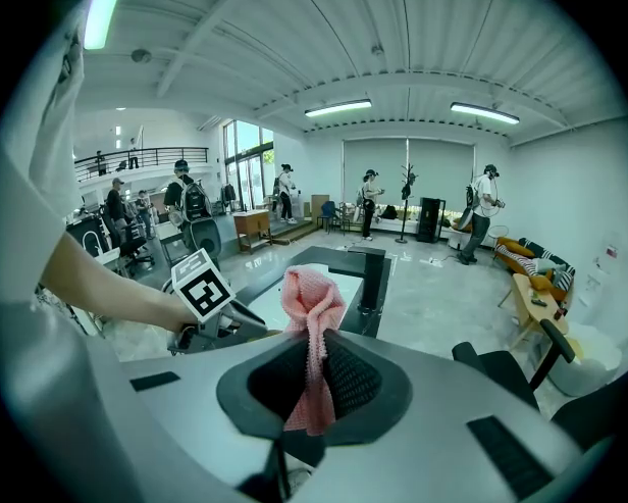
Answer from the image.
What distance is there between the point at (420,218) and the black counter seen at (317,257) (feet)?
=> 11.9
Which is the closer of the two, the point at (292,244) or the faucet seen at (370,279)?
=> faucet seen at (370,279)
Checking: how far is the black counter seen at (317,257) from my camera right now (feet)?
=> 2.7
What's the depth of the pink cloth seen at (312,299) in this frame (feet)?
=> 0.3
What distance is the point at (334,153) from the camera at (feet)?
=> 13.2
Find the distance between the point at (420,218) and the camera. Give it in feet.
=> 10.6
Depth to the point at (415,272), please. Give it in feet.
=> 6.8
